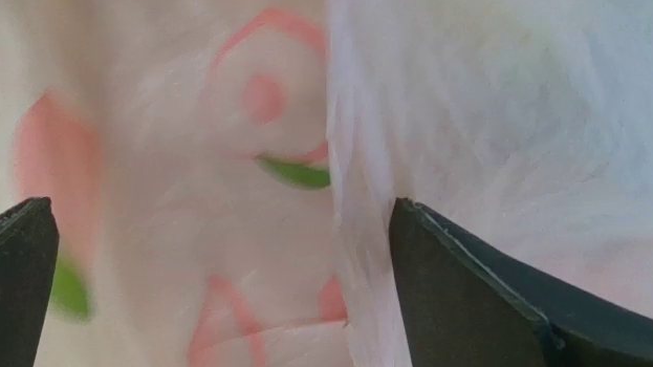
> does pixel (320, 86) sit closer to the lens than pixel (37, 224) does
[A] Yes
[B] No
B
> Work out which of pixel (582, 50) and pixel (433, 348) is closer to the camera.
[A] pixel (433, 348)
[B] pixel (582, 50)
A
> Find the distance between pixel (388, 74) and pixel (368, 232).
[A] 19.2 cm
[B] 10.6 cm
[C] 5.9 cm
[D] 3.3 cm
C
> Please tell me the depth of pixel (368, 232) as seen from the camera.
[A] 55.0 cm
[B] 25.7 cm
B
